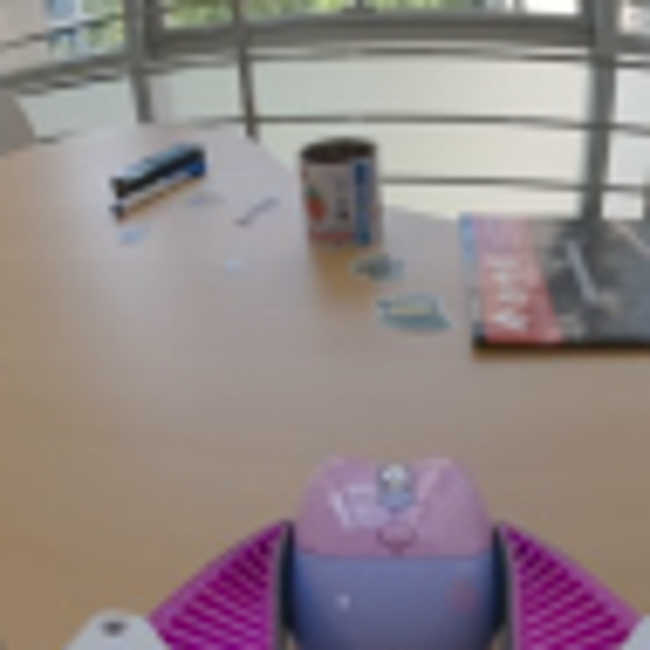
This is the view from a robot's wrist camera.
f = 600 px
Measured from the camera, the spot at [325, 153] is 54.6 cm away.
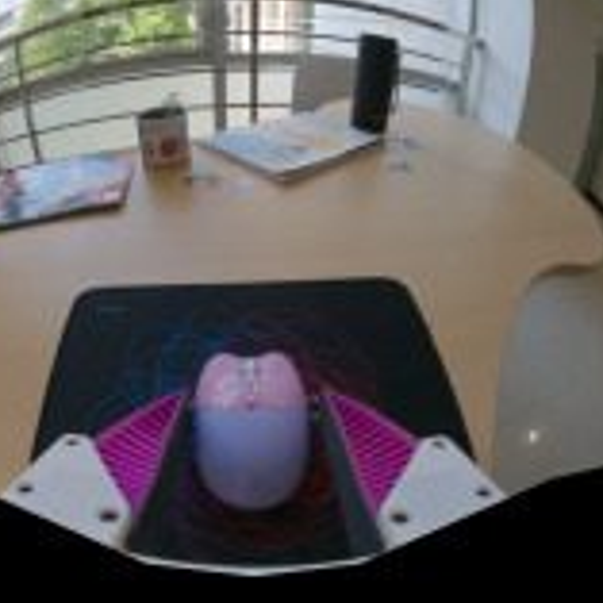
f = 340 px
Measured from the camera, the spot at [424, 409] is 22.2 cm away.
